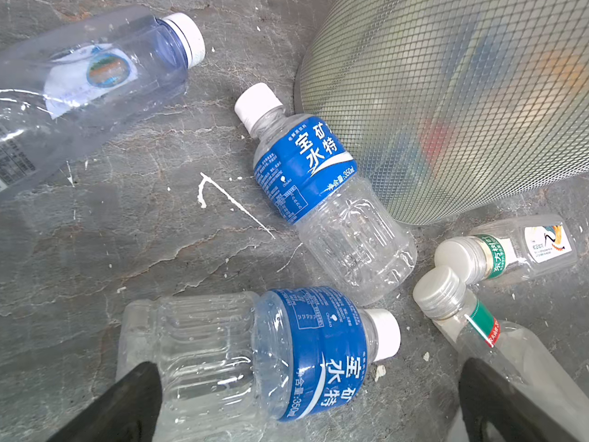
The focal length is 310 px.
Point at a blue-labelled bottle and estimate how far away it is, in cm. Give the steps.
Position in the image: (363, 248)
Endpoints: (245, 91), (394, 288)
Apparent span = sqrt((394 - 245)^2 + (288 - 91)^2) = 247 px
Actual span: about 16.0 cm
Distance = focal length * actual span / apparent span = 310 * 16.0 / 247 = 20.1 cm
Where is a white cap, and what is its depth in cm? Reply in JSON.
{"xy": [179, 20], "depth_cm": 20.8}
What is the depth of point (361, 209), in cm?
20.4
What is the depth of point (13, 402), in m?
0.146
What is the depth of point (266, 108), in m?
0.213
